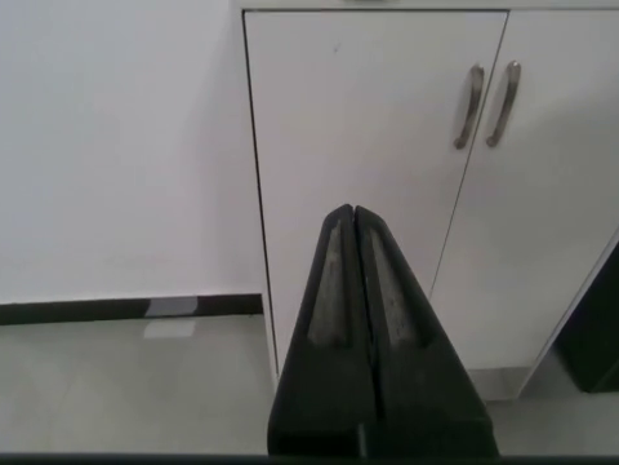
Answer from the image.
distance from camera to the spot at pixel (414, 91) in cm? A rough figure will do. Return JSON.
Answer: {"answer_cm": 32}
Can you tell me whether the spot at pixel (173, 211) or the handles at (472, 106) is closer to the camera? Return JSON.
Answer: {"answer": "handles at (472, 106)"}
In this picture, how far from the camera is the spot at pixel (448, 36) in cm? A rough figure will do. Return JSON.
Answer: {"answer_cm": 30}
